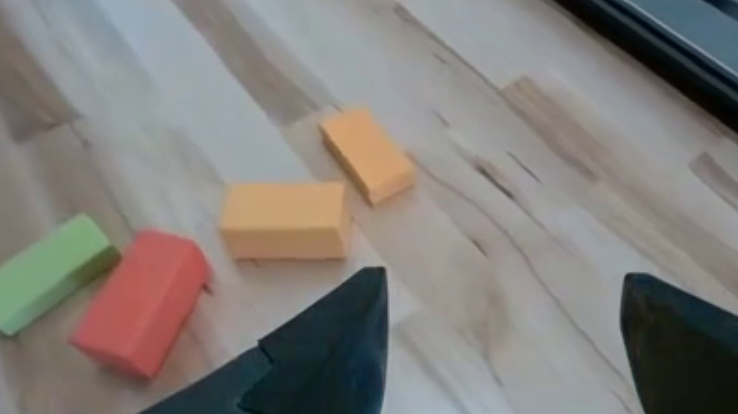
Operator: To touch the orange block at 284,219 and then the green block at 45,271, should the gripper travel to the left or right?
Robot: left
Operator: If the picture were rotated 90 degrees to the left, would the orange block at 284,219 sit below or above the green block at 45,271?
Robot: above
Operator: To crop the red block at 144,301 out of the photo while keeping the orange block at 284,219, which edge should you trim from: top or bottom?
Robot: bottom
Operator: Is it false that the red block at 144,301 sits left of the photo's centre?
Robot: no
